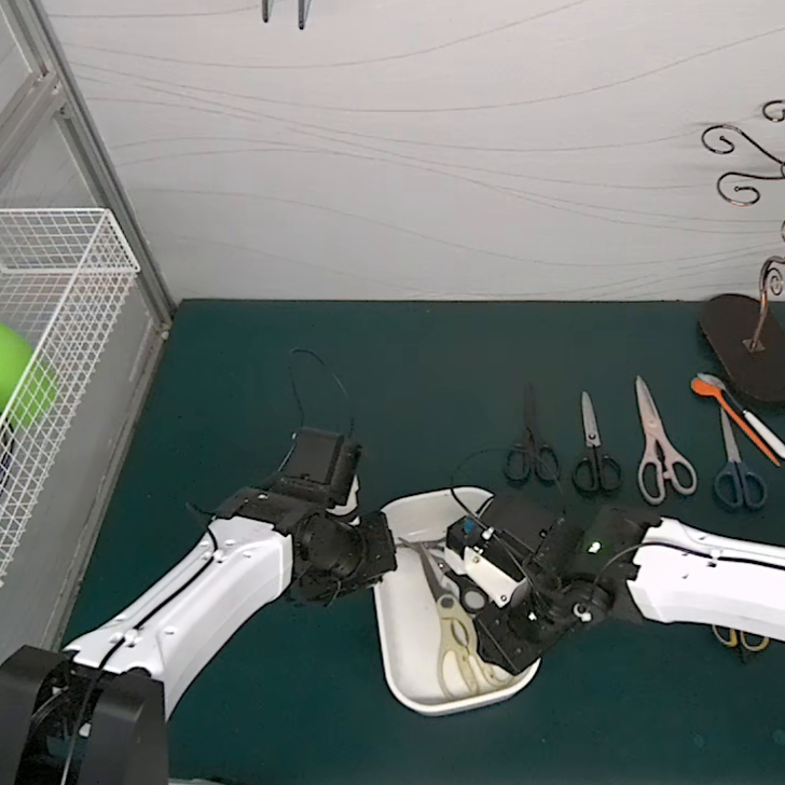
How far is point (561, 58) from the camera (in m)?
0.953
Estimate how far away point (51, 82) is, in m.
0.933
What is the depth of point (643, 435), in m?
1.080
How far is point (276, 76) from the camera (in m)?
0.978
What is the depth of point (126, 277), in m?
0.801
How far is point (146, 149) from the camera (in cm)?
104.3
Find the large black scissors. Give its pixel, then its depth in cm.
(536, 457), 106.0 cm
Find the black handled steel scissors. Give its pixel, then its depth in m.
(598, 471), 1.038 m
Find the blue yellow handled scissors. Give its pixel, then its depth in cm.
(737, 484), 102.6 cm
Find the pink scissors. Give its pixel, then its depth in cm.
(664, 468), 104.3 cm
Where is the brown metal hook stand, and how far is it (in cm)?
(755, 342), 116.0 cm
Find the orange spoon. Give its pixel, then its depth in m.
(699, 386), 1.140 m
